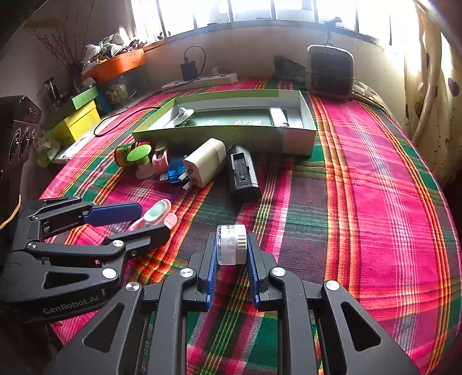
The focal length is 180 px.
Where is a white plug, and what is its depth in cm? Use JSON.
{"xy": [204, 163], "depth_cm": 16.0}
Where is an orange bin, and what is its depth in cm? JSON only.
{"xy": [129, 60], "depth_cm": 43.7}
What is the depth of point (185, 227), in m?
0.146
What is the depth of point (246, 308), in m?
0.097
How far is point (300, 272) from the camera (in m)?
0.108
